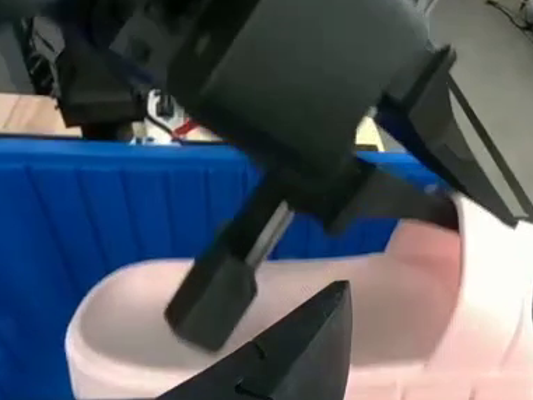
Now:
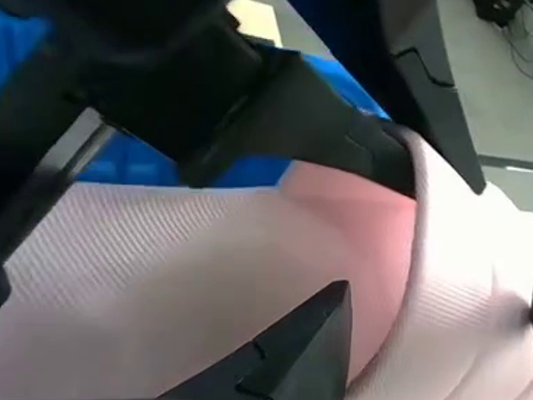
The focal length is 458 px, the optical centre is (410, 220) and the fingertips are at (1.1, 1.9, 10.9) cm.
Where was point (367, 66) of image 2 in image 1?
[424, 157]
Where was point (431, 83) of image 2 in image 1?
[459, 161]
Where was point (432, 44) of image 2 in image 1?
[455, 139]
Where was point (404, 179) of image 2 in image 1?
[453, 223]
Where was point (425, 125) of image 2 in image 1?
[463, 186]
